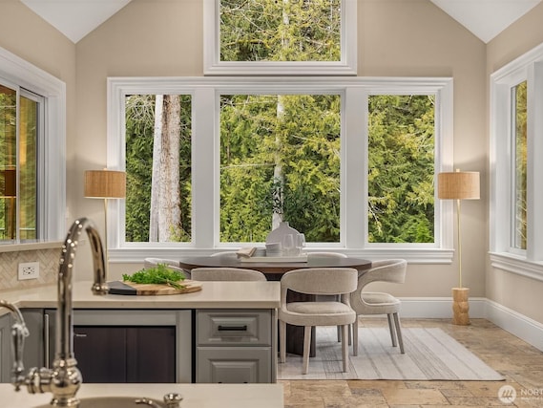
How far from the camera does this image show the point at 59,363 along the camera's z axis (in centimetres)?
110

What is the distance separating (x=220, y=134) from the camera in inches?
280

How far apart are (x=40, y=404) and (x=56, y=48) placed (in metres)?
5.62

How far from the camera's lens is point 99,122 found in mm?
6987

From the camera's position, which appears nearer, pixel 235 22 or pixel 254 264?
pixel 254 264

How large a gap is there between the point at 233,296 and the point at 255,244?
4290mm

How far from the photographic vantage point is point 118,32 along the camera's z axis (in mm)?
6965

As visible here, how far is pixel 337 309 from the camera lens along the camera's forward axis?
4.69 m

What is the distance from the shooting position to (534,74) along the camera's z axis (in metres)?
5.55

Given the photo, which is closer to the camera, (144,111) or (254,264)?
(254,264)

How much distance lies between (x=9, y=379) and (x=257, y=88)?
4.84 meters

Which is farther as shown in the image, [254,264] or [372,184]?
[372,184]

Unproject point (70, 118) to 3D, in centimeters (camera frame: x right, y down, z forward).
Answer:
(-208, -88, 681)

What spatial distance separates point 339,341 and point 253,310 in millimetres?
3214

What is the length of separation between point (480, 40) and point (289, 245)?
3.25 metres

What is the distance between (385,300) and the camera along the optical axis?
5.23 meters

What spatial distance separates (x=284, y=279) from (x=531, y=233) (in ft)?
7.72

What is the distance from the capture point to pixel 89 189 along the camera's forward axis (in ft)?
21.2

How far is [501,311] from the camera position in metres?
6.34

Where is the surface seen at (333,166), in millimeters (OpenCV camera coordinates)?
(670, -402, 7066)

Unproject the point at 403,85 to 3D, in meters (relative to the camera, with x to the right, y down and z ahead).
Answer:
(1.39, -1.25, 6.91)
